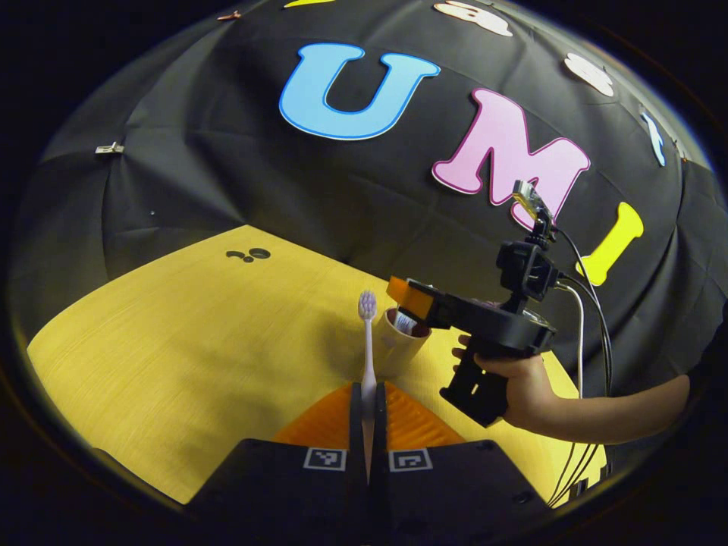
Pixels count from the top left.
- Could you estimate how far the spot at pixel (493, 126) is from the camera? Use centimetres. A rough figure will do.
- 37 centimetres
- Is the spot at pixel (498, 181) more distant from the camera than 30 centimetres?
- yes
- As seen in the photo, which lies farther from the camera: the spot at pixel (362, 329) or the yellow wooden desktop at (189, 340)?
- the spot at pixel (362, 329)
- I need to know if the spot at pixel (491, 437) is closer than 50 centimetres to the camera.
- yes
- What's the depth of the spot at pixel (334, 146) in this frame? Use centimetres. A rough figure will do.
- 46 centimetres
